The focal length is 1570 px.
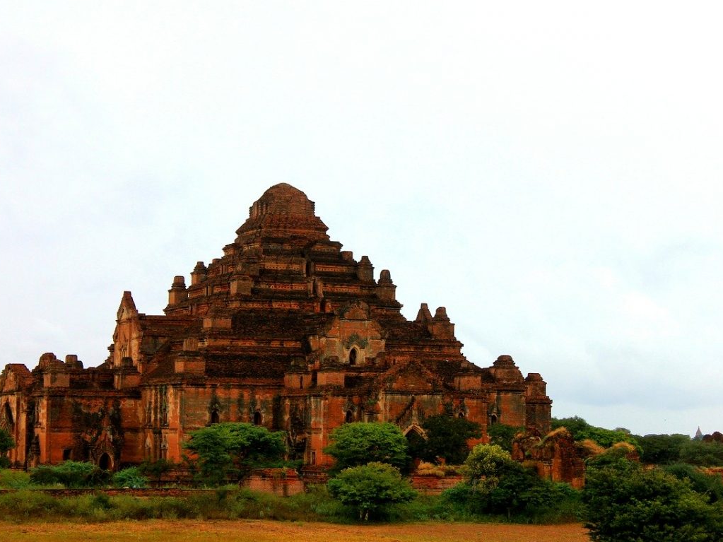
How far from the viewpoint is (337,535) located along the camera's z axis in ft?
200

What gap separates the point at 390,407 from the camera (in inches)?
3037

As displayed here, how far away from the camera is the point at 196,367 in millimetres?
79475

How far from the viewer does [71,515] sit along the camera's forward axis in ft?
209

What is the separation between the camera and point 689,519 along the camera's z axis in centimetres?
5469

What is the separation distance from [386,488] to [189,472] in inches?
549

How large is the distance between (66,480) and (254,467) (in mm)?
8903

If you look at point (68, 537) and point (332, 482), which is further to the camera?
point (332, 482)

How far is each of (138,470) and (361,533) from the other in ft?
61.2

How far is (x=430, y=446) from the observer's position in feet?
248

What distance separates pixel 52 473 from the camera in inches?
2902

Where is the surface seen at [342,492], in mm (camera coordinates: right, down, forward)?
(-817, 9469, 66996)

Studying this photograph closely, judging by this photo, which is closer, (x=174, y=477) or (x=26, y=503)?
(x=26, y=503)

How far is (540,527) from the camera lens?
217ft

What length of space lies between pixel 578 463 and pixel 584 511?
33.4 feet

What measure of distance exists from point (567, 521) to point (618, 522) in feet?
43.2

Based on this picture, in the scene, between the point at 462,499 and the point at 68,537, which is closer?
the point at 68,537

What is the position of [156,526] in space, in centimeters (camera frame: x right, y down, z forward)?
(-810, 1011, 6185)

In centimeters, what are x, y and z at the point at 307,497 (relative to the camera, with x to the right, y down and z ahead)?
(-242, 1008, 6955)

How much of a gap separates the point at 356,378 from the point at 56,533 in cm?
2405

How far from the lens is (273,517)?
218 feet
